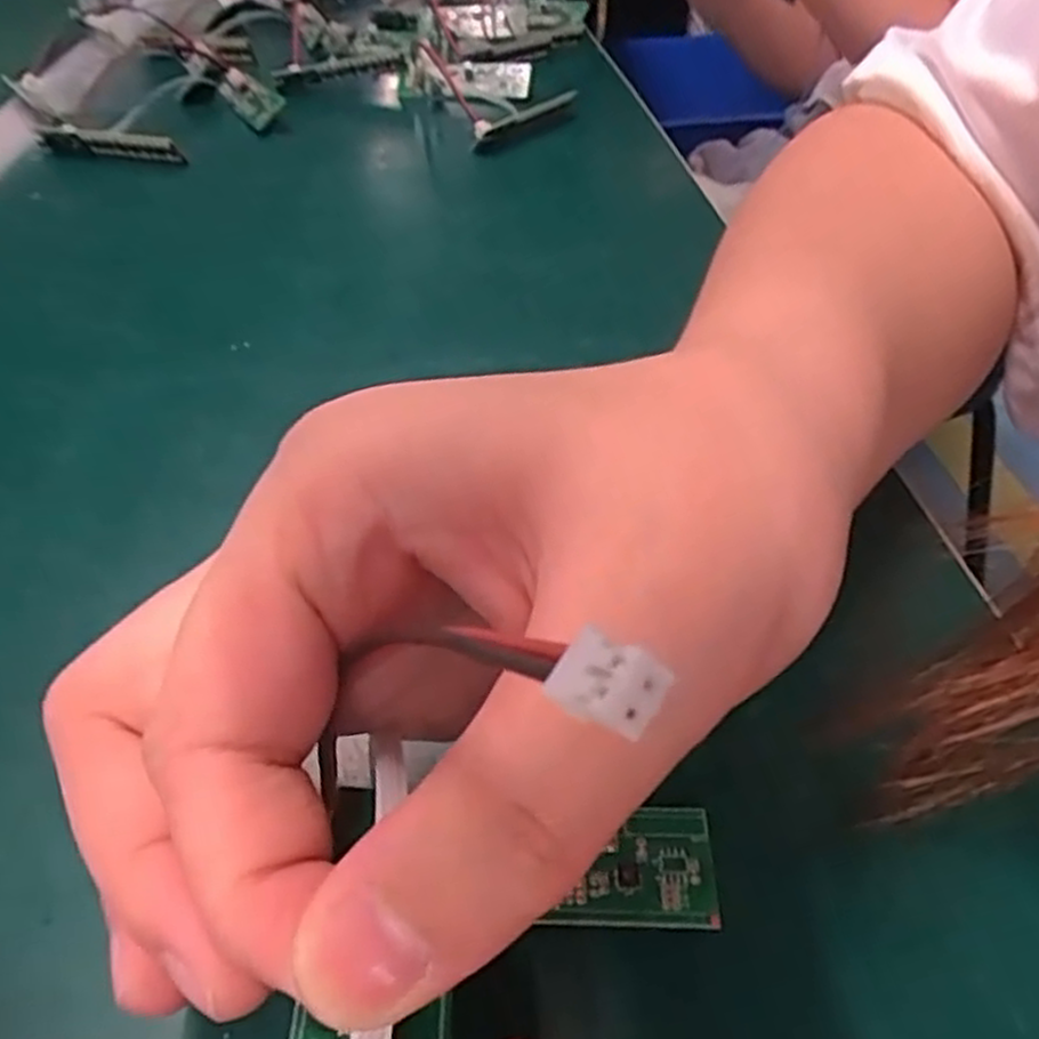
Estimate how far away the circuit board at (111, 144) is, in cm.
45.1
